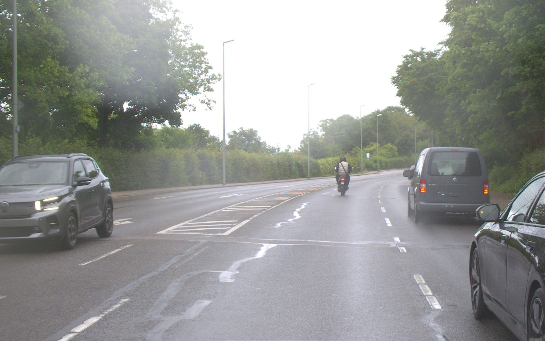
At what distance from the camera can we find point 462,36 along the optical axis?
144 feet

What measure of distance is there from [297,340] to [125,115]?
152 feet

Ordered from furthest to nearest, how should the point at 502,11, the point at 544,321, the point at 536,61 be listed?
1. the point at 502,11
2. the point at 536,61
3. the point at 544,321

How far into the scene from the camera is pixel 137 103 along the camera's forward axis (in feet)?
176

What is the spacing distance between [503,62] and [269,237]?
70.6 ft

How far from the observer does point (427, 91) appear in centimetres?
6768

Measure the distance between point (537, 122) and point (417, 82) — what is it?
33897 mm

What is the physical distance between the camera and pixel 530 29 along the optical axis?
36.2 metres

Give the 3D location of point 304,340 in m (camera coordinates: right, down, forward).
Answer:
(0.29, 1.47, 8.31)

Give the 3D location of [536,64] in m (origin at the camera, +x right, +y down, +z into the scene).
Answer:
(9.89, -3.76, 36.12)

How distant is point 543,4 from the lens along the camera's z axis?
122 feet

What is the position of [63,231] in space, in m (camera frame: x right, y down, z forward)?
(-3.36, 1.04, 15.78)

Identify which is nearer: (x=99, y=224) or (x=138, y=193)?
(x=99, y=224)

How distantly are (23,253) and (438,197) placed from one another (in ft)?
33.7

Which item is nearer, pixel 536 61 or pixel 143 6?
pixel 536 61

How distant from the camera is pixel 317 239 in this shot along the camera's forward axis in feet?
59.2

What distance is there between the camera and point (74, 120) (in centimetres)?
4203

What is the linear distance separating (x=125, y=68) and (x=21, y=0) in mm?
10407

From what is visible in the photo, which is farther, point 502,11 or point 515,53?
point 515,53

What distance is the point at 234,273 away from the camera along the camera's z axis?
42.7ft

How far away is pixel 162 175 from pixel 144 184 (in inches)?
122

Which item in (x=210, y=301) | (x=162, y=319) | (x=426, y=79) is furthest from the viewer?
(x=426, y=79)

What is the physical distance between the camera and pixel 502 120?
4138 centimetres
